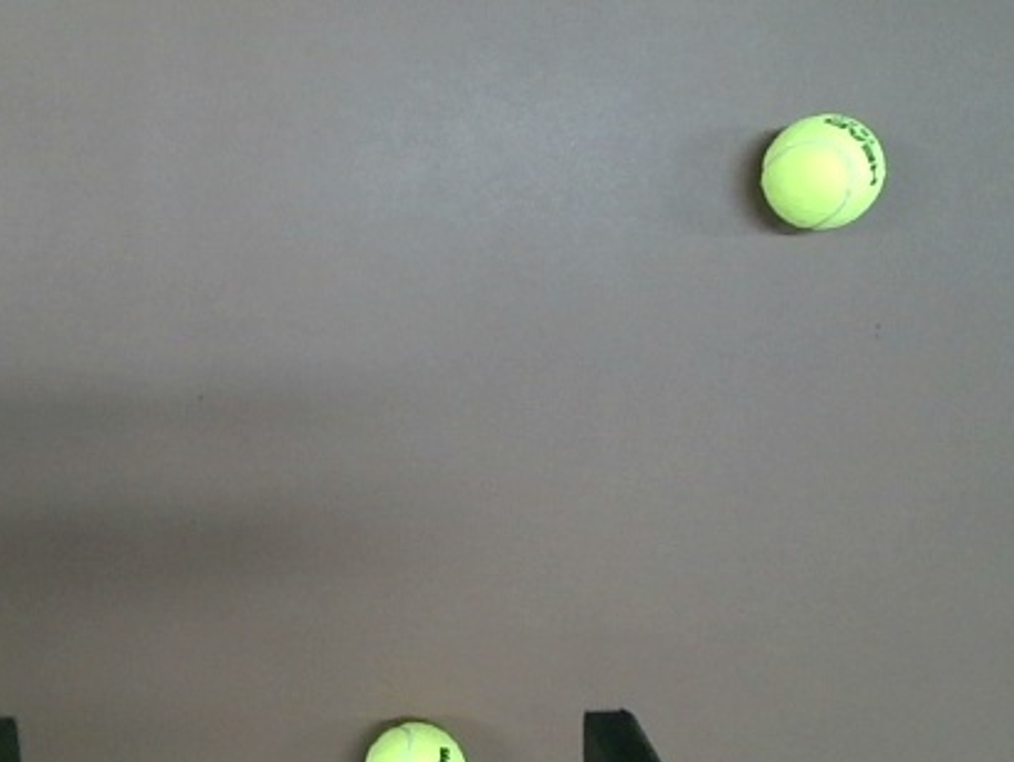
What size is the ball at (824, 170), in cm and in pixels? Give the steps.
True size ≈ 6.5 cm
Opposite edges: (824, 115), (824, 228)
Size in pixels = 228 - 115 = 113 px
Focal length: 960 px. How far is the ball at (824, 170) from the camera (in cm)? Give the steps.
Distance = focal length * true size / size in pixels = 960 * 6.5 / 113 = 55.2 cm
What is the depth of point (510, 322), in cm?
61.3
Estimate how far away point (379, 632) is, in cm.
64.1
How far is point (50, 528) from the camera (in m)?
0.63
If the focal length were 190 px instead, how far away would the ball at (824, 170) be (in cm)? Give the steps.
Distance = focal length * true size / size in pixels = 190 * 6.5 / 113 = 10.9 cm
